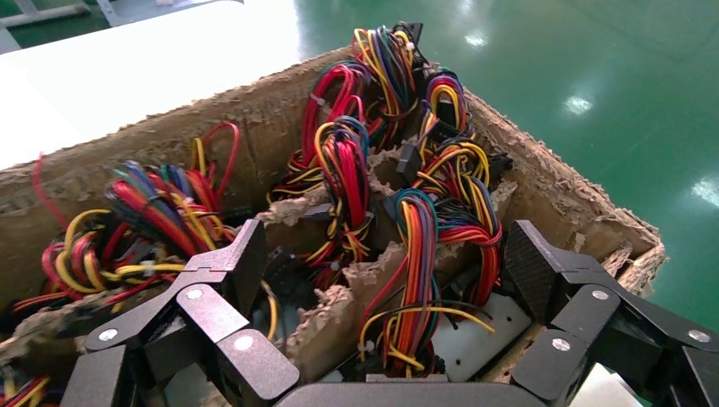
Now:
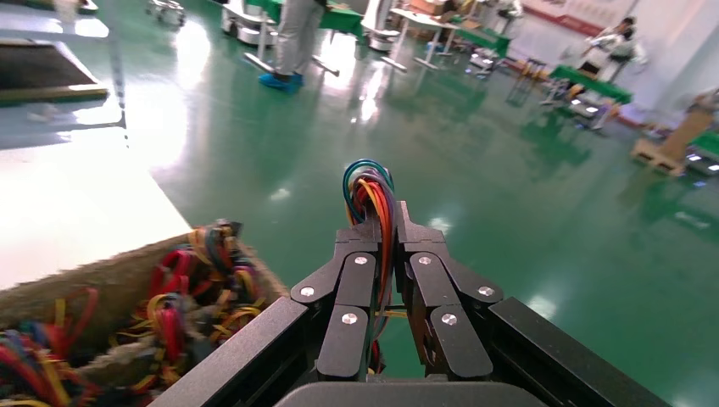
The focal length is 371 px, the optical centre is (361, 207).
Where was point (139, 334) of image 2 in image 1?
[301, 190]
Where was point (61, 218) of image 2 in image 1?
[195, 83]
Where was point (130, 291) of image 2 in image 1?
[281, 135]
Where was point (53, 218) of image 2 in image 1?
[189, 84]
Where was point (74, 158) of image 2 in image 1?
[196, 21]
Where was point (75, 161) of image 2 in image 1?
[198, 24]
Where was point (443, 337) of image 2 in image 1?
on the gripper
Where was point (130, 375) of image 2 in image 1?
[300, 240]
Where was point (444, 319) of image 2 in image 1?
on the gripper
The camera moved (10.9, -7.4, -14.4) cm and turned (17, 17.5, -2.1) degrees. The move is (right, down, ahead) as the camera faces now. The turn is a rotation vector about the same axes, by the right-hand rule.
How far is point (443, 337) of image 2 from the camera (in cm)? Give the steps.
Match in image 1: it moves with the camera, so can't triangulate
Depth ≈ 8.2 cm
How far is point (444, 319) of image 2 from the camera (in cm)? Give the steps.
Match in image 1: it moves with the camera, so can't triangulate
Depth ≈ 8.8 cm
